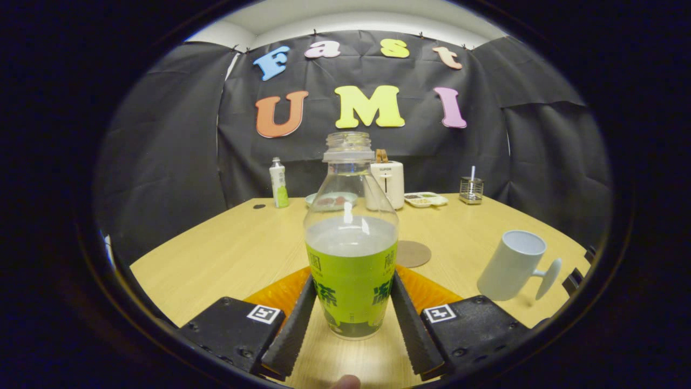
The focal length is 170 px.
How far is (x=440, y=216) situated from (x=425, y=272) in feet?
0.94

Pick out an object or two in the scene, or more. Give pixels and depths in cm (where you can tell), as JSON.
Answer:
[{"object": "white cup", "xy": [512, 266]}, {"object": "small white-and-green bottle", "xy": [279, 186], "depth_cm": 61.7}, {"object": "round brown coaster", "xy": [414, 253], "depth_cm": 28.9}, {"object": "divided tray", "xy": [426, 200], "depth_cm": 59.7}, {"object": "wooden table", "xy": [232, 254], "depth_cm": 28.8}, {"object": "shallow plate", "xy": [330, 200], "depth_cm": 10.5}]

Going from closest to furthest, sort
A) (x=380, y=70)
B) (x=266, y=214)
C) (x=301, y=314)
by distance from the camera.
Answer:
1. (x=301, y=314)
2. (x=266, y=214)
3. (x=380, y=70)

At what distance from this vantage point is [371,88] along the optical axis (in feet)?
2.38

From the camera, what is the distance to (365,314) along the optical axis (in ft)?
0.34

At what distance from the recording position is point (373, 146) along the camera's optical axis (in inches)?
30.66

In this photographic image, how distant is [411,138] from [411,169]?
17.4 cm

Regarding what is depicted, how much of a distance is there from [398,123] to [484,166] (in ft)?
1.87

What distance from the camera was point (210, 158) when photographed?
2.287ft

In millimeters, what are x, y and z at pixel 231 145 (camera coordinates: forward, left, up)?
(756, 665, 338)

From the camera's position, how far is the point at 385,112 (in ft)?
2.45

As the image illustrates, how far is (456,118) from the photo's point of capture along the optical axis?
71.0 cm

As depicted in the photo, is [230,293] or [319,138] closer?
[230,293]

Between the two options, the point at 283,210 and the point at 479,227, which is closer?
the point at 479,227

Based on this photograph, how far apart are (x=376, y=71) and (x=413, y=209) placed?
0.87 meters

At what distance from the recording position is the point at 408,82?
0.70 meters

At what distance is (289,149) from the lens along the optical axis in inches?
31.18

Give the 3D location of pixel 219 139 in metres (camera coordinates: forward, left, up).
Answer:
(0.732, 0.754, 0.386)
